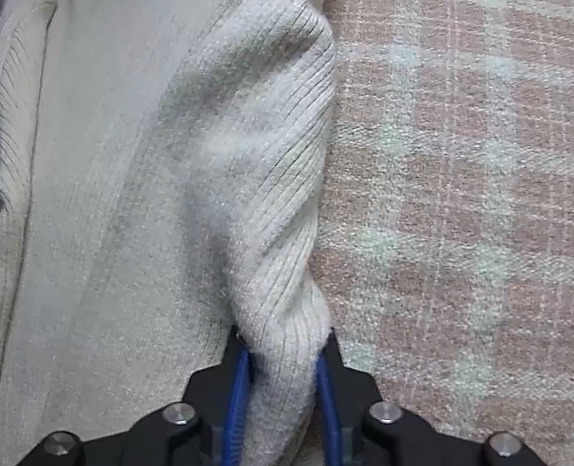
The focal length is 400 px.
Need depth of the spot at column 570, row 200 from the camera. I need it in millimetres. Digits only. Answer: 136
As seen in the photo, which lies farther from the camera: the spot at column 257, row 463 or the spot at column 270, row 114? Answer: spot at column 270, row 114
At what distance from the camera does the spot at column 460, row 187 appear? I need it in millimetres. Digits only. Answer: 151
The spot at column 571, row 282 or the spot at column 533, row 107, which one's closer? Answer: spot at column 571, row 282
How far is the spot at column 494, row 309 from where the picture was taken? I need it in millimetres. Digits only. Answer: 135
